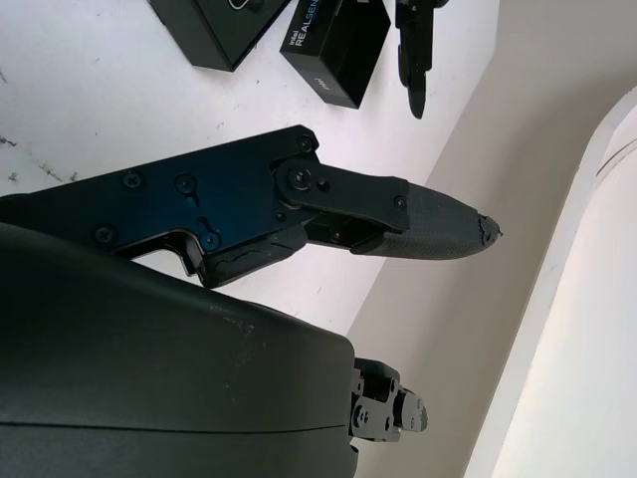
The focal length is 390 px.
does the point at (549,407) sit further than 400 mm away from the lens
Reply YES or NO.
YES.
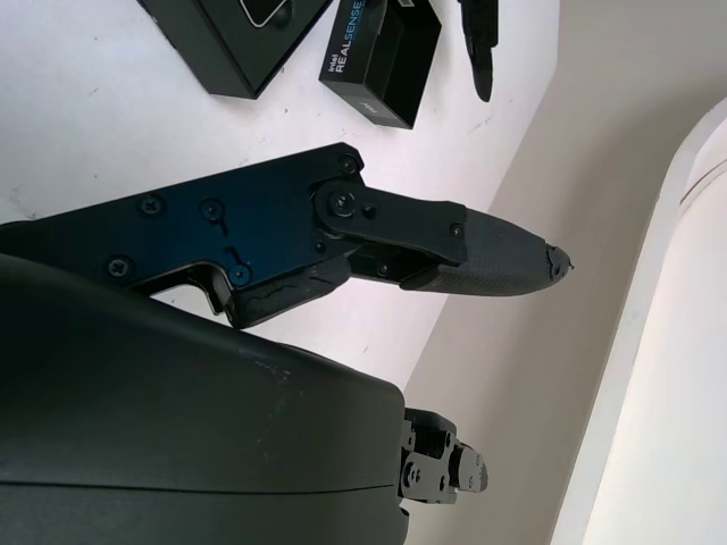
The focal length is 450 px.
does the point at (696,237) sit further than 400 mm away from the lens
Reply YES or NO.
YES.
